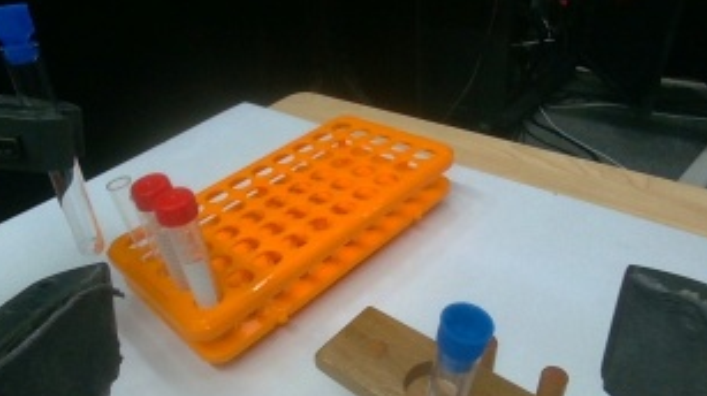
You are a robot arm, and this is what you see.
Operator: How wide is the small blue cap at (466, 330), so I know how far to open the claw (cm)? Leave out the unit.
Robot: 1.4
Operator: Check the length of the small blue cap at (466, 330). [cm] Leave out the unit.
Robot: 2.1
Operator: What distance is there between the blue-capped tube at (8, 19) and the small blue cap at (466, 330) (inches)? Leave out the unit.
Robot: 8.1
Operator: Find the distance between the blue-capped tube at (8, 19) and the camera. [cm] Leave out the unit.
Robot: 19.4
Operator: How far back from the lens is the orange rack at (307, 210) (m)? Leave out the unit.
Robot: 0.348
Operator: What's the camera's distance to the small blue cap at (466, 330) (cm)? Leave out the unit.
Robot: 15.2
